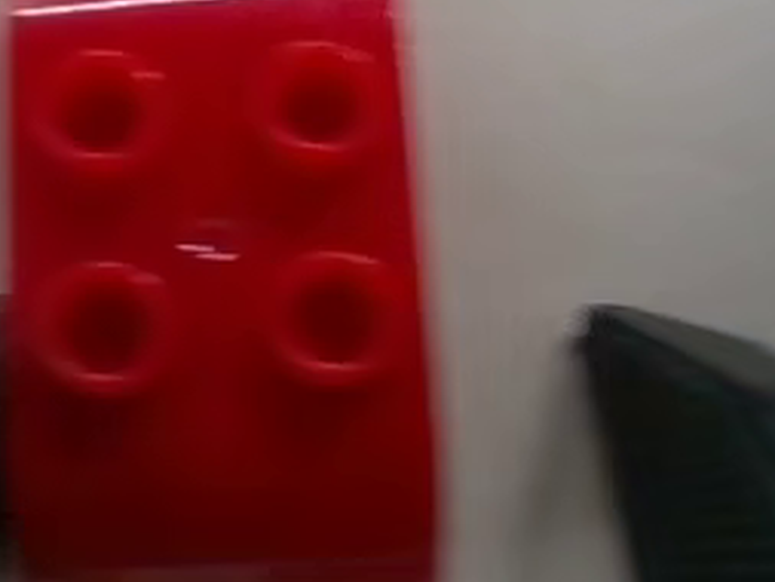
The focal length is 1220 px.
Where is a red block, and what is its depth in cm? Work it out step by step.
Location: (215, 393)
Opposite edges: (9, 303), (419, 286)
Size in pixels = √((419 − 9)² + (303 − 286)²) = 410 px
True size ≈ 2.9 cm
Depth = focal length × true size ÷ size in pixels = 1220 × 2.9 ÷ 410 = 8.6 cm
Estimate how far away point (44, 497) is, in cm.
8.5
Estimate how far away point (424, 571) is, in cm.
8.5
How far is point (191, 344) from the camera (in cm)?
8.5
